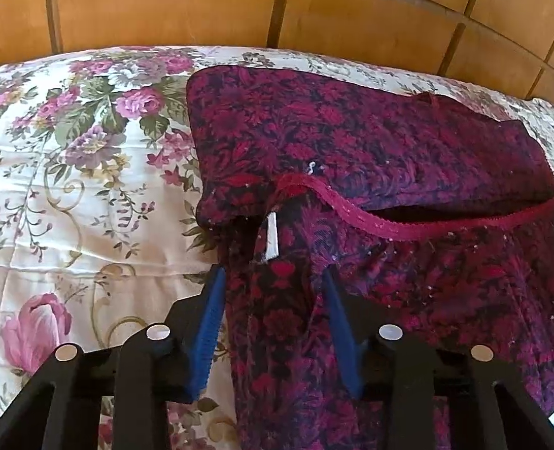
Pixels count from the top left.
- How much distance separates the camera from the surface at 440,184, in inches? Digits only.
= 7.9
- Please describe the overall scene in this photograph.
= A dark burgundy fabric item with a floral pattern lies partly folded on a cream cloth printed with pink flowers and green leaves. Black gripper fingers extend into the view from the bottom, over the fabric. A brown, panelled surface runs along the top edge of the scene.
- Which one is closer up, the surface at 79,338 or the surface at 468,47?
= surface at 79,338
- Kindly provide the distance between the surface at 75,224 and the point at 376,142. I need it in inches. Digits only.
= 9.0
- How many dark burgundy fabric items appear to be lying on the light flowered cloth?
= There appears to be one dark burgundy fabric item.
- How far is the point at 376,142 from where the picture was taken, in inches? Digits only.
= 8.2
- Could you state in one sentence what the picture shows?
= The picture shows a black robotic gripper positioned over a dark burgundy, floral-patterned fabric item lying on a flowered cream cloth.
